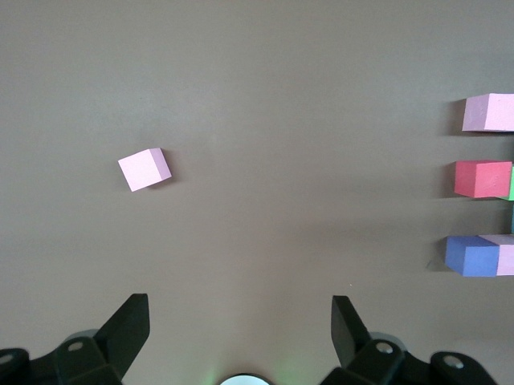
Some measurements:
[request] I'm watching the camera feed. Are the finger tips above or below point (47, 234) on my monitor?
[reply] below
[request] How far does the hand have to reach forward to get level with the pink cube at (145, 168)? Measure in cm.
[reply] 38.8 centimeters
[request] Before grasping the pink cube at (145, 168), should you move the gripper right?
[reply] nope
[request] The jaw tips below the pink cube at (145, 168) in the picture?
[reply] yep
